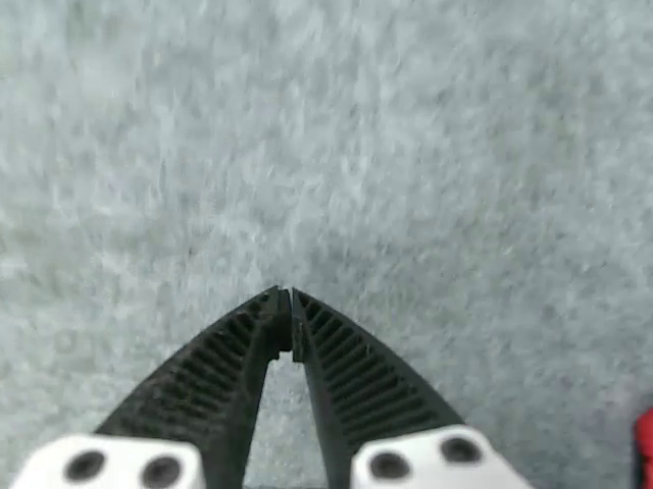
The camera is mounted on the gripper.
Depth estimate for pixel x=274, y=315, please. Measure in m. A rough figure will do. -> 0.12 metres
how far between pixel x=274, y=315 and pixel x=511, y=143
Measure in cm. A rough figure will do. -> 10 centimetres
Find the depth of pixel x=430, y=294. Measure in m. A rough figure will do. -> 0.15 metres
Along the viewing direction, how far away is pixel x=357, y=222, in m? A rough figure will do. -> 0.15 metres
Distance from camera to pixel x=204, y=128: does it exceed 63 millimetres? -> Yes
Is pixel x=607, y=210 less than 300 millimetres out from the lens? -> Yes
